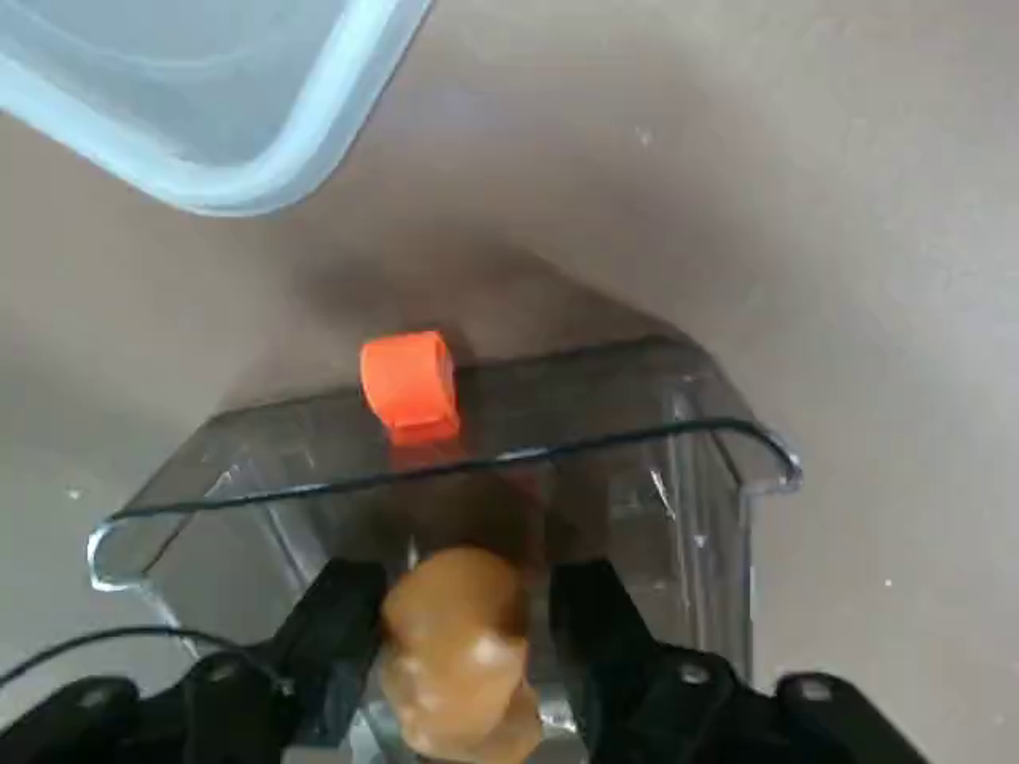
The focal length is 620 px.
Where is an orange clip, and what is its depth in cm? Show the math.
Position in the image: (408, 384)
Edges: (402, 333), (416, 445)
Apparent span = √((416 - 402)² + (445 - 333)²) = 113 px
Actual span ≈ 2.2 cm
Depth = focal length × actual span / apparent span = 620 × 2.2 / 113 = 12.1 cm
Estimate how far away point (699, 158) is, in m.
0.118
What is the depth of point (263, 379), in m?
0.146
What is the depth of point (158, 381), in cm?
14.7
